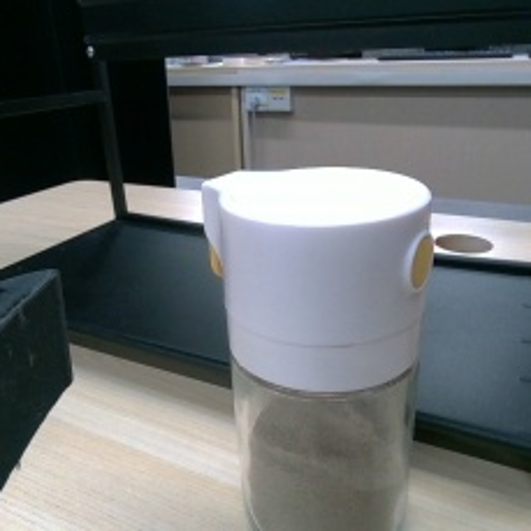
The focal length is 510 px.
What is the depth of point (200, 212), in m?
0.573
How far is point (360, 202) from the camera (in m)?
0.133
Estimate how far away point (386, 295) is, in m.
0.131
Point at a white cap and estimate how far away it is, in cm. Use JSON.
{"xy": [318, 230], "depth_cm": 12.1}
